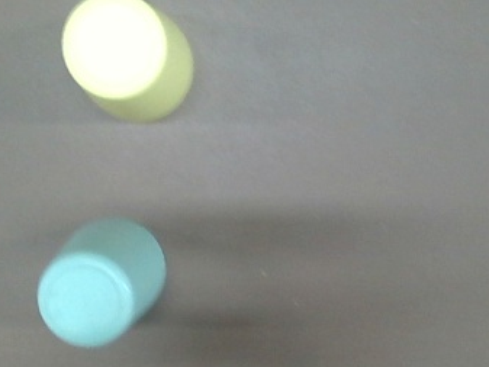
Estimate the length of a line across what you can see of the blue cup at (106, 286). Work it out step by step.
Physical size ≈ 6.1 cm
Opposite edges: (65, 245), (138, 318)
Size in pixels = √((138 - 65)² + (318 - 245)²) = 103 px
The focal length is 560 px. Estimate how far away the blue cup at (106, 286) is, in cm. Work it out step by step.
Distance from the camera = focal length · physical size / size in pixels = 560 · 6.1 / 103 = 33.2 cm
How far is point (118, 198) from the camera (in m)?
0.40
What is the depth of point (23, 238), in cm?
40.0
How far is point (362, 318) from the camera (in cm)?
40.5
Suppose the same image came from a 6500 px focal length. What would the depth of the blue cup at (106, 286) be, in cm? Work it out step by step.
Distance from the camera = focal length · physical size / size in pixels = 6500 · 6.1 / 103 = 385.0 cm
